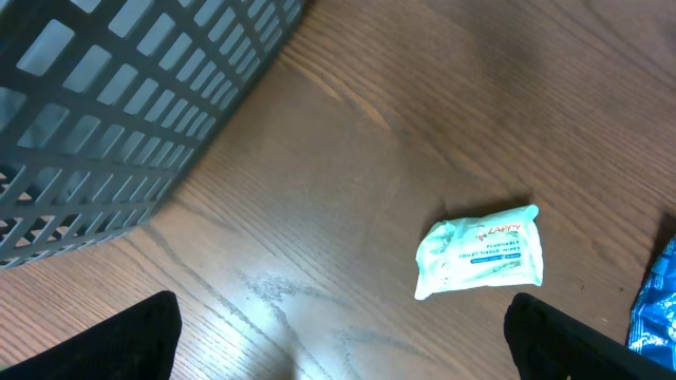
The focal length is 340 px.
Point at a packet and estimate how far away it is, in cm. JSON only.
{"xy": [477, 251], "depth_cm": 33.7}
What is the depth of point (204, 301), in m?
0.373
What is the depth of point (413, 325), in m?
0.361
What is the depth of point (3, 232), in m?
0.195
